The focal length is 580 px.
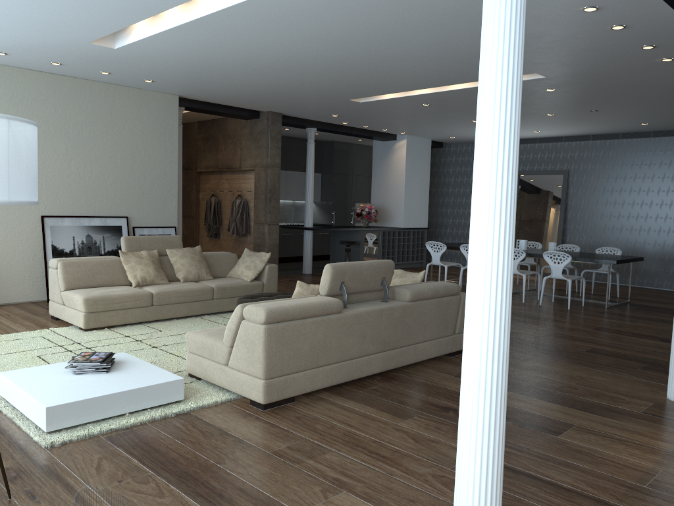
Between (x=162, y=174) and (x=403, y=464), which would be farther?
(x=162, y=174)

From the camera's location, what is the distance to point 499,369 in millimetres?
2240

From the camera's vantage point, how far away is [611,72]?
660cm

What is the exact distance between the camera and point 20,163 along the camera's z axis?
2483 millimetres

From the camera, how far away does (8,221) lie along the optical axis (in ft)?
24.3

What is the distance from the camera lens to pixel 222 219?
11.5m

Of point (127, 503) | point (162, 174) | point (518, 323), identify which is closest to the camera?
point (127, 503)

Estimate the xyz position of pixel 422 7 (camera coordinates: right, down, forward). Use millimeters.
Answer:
(683, -1964, 4676)

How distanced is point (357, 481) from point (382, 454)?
1.24 feet

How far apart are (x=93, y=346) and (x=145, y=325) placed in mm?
997

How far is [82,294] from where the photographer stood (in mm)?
6111

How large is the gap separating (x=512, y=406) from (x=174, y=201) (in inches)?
253

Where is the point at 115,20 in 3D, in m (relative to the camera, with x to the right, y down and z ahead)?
(-2.01, -2.10, 5.29)

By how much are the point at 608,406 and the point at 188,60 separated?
5.52 meters

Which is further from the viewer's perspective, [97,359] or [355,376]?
[355,376]

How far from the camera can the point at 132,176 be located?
8.52 meters

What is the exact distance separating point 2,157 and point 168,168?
669 cm

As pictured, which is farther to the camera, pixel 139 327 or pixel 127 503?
pixel 139 327

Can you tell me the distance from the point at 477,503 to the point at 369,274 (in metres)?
2.70

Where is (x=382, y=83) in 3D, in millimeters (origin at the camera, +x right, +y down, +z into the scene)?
(596, -2207, 7602)

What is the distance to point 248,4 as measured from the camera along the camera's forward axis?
4730 millimetres

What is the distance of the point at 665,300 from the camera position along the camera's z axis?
964 centimetres

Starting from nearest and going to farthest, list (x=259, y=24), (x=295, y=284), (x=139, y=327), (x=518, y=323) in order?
(x=259, y=24)
(x=139, y=327)
(x=518, y=323)
(x=295, y=284)
